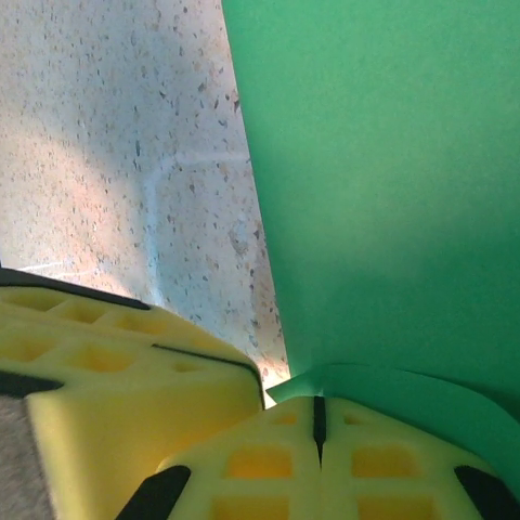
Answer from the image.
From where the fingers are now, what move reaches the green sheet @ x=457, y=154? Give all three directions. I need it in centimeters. right: 1.9 cm / up: 6.0 cm / back: 0.8 cm
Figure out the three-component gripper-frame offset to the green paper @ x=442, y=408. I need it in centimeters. right: 2.0 cm / up: 2.0 cm / back: 1.6 cm
